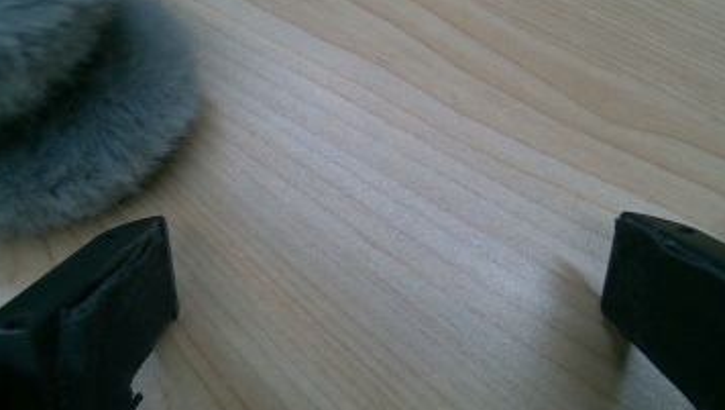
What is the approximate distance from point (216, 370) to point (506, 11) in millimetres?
131

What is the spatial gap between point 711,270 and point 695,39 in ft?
0.34

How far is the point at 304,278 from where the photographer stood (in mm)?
100

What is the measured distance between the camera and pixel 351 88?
4.88 inches

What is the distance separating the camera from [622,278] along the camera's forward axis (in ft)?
0.28

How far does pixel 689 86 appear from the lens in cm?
12.9

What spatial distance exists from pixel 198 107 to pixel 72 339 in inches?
3.23

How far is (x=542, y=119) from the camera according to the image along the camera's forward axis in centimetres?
12.2

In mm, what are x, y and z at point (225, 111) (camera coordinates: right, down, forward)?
(-38, -26, 119)

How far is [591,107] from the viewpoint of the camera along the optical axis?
0.407ft

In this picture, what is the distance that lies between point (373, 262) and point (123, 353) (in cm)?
5.6

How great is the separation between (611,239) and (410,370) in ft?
0.19

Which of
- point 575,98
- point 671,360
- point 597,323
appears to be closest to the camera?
point 671,360

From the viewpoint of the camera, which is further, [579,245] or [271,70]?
[271,70]

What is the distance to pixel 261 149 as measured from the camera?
11.4 cm

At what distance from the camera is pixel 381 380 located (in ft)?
0.30

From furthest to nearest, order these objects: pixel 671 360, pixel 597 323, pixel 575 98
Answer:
pixel 575 98 > pixel 597 323 > pixel 671 360

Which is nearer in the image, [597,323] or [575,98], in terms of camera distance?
[597,323]

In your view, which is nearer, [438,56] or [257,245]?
[257,245]

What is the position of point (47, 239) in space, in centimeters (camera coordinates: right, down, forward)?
(-7.3, 0.8, 9.9)

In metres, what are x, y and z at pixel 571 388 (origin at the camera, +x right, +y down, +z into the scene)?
(0.043, 0.038, 0.092)

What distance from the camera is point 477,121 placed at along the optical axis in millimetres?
121

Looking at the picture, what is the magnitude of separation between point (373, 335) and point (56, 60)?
0.290ft
